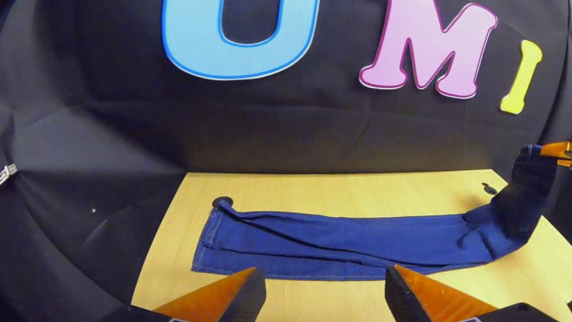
The distance from the jeans at pixel column 358, row 243 to the spot at pixel column 238, row 15 is 56.9 centimetres.
Looking at the spot at pixel column 193, row 239 and the spot at pixel column 379, row 57, the one further back is the spot at pixel column 193, row 239.
From the camera's viewpoint, the closer of the jeans at pixel column 358, row 243 and the spot at pixel column 238, row 15 is the spot at pixel column 238, row 15.
Out of the spot at pixel column 449, row 75 and the spot at pixel column 385, row 193, closest to the camera is the spot at pixel column 449, row 75.
In camera coordinates, the spot at pixel column 117, row 116 has a depth of 47.7 centimetres.
The straight-line distance between the spot at pixel column 115, row 118 and the spot at pixel column 449, row 75 is 79.5 centimetres.
